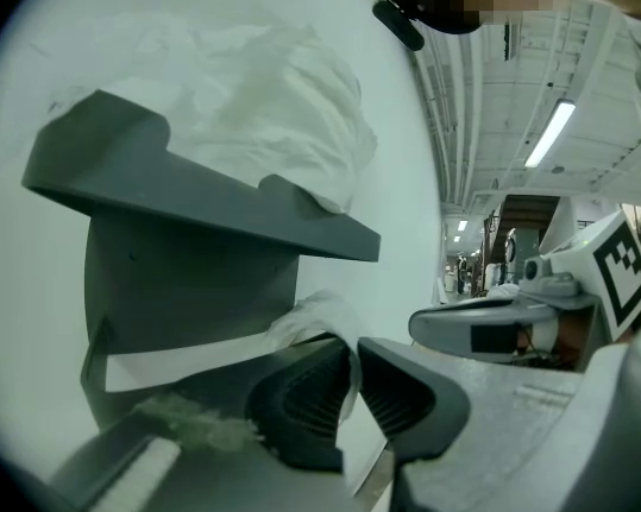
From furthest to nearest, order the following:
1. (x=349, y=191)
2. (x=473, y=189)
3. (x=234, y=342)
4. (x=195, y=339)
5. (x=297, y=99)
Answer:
(x=473, y=189)
(x=234, y=342)
(x=195, y=339)
(x=349, y=191)
(x=297, y=99)

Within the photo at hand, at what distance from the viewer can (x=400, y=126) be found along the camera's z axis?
0.50 metres

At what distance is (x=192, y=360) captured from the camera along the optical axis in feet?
0.37

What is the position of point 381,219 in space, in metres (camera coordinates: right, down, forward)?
(0.134, -0.082, 0.377)

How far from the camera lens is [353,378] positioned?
100 millimetres

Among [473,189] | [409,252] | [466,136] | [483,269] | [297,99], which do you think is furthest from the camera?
[483,269]

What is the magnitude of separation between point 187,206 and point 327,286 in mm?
212

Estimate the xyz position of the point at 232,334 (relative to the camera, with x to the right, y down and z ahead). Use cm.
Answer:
(-7.3, 6.5, 13.9)

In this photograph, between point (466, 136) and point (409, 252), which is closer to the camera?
point (409, 252)

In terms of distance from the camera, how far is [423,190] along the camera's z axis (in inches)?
37.88

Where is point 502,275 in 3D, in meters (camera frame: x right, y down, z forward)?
(3.512, 0.448, 2.493)

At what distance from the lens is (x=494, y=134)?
4.341 feet

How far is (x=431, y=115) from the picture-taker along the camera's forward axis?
1222 millimetres

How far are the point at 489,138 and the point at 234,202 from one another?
9.598ft

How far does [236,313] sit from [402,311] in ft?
2.09

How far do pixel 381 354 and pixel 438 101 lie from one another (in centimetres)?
203.8

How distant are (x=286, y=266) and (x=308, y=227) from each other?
11.8 cm

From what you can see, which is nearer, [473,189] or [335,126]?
[335,126]

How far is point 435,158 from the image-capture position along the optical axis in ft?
5.97

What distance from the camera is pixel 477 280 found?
3413 millimetres

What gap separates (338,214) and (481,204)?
4.36 meters

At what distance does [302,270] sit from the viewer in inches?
7.87

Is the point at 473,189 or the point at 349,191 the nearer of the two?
the point at 349,191
